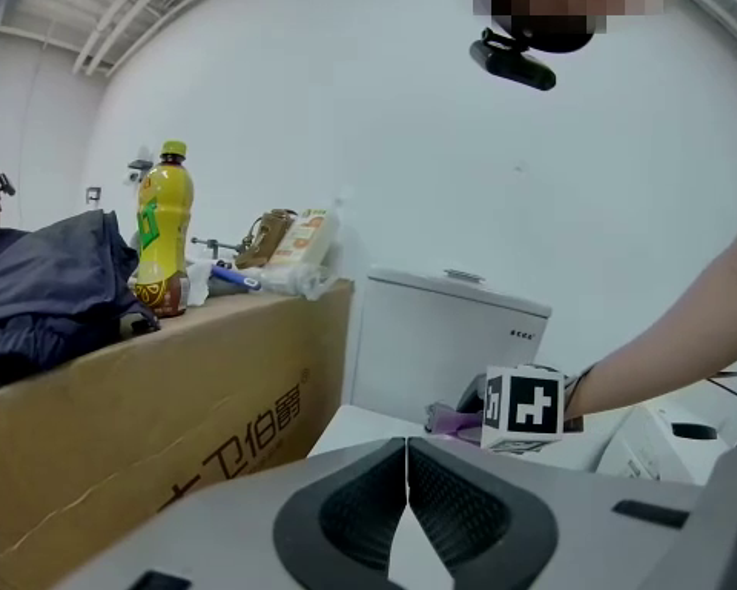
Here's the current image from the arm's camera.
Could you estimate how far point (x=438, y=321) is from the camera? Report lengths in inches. 15.8
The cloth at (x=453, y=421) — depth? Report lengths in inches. 12.1
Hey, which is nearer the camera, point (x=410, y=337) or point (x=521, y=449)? point (x=521, y=449)
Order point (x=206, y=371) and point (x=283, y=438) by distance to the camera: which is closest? point (x=206, y=371)
